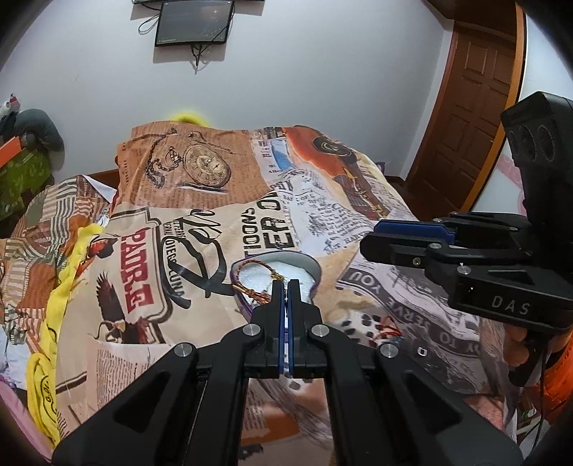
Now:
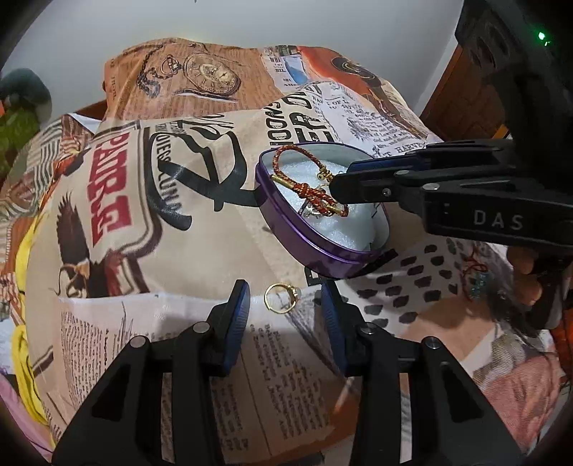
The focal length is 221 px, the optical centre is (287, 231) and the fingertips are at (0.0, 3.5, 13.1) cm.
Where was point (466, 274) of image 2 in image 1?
[376, 339]
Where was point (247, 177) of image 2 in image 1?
[227, 275]
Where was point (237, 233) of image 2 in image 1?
[219, 312]
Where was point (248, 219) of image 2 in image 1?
[226, 304]
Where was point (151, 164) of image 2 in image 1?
[163, 263]
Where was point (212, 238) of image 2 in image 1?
[203, 314]
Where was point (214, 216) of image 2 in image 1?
[205, 301]
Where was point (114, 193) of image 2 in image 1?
[141, 281]
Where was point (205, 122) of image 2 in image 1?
[200, 222]
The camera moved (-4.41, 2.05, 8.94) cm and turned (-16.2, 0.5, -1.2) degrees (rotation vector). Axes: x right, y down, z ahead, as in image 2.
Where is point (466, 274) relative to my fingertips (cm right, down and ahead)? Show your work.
Match in image 1: (376, 339)
Lens distortion: too large to triangulate
Estimated depth ≈ 11.9 cm
Right of the camera ≈ 13.0 cm
Down from the camera ≈ 3.1 cm
Offset = (right, down, depth) - fingertips = (13.0, 3.1, 11.9) - (0.0, 3.5, 13.1) = (13.0, -0.4, -1.2) cm
Between the fingers? no
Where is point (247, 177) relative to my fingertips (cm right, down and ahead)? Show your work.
Match in image 1: (227, 275)
Lens distortion: too large to triangulate
Estimated depth ≈ 17.1 cm
Right of the camera ≈ -3.2 cm
Down from the camera ≈ -4.3 cm
Offset = (right, down, depth) - fingertips = (-3.2, -4.3, 17.1) - (0.0, 3.5, 13.1) = (-3.2, -7.8, 4.0) cm
Between the fingers? no
